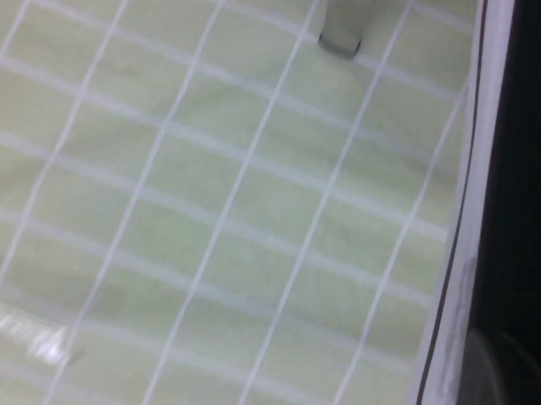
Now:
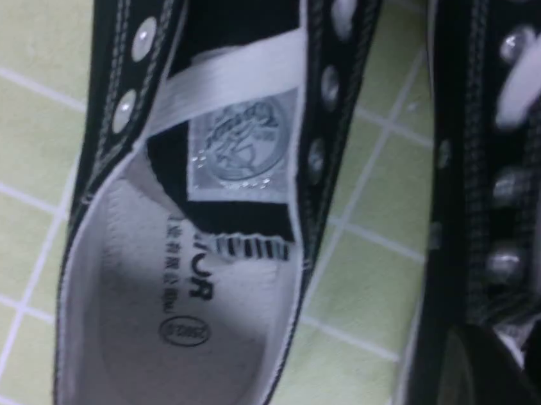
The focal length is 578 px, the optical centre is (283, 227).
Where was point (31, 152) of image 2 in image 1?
out of view
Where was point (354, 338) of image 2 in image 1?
out of view
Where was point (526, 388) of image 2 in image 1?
on the gripper
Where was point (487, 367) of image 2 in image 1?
on the gripper
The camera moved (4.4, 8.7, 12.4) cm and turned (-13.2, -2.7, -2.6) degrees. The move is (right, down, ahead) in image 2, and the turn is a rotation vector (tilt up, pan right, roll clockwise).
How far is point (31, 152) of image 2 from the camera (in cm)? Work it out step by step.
In image 1: out of view, so can't triangulate
Depth ≈ 21.0 cm
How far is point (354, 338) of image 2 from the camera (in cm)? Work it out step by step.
In image 1: out of view, so can't triangulate
Depth ≈ 22.2 cm
